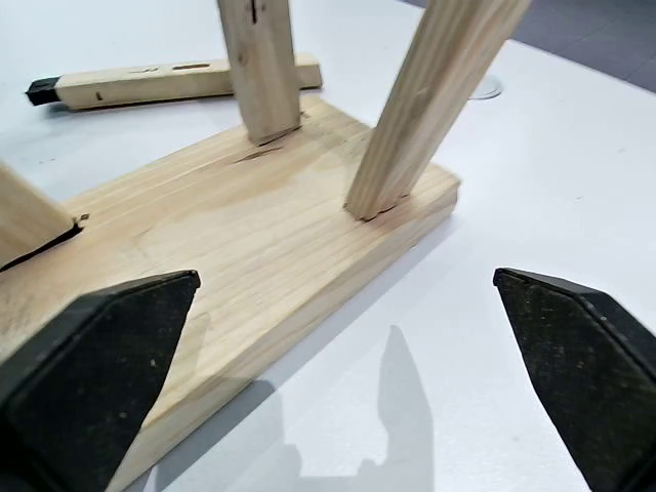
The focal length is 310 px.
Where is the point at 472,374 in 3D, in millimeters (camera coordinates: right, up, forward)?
(61, -52, 142)

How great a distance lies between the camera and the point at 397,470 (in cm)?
12.1

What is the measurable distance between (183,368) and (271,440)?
46 millimetres

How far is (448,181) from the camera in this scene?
0.181m

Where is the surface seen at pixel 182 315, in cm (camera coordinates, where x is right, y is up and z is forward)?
(-4.6, -1.6, 9.1)

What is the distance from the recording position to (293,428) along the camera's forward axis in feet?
0.424

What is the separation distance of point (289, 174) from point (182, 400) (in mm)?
128

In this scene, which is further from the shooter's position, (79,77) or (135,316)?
(79,77)

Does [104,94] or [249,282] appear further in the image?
[104,94]

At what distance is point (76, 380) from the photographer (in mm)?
55

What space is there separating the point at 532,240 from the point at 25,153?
1.209ft

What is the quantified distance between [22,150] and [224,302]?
0.248 metres

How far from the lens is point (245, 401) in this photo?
0.444 feet

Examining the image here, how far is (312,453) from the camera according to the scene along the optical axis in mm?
124

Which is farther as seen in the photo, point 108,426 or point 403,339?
point 403,339

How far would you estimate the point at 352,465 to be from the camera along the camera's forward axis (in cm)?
12.2

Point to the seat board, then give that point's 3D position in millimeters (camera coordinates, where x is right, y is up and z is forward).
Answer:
[257, 226], at (-41, 18, 159)

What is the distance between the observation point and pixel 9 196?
0.128m
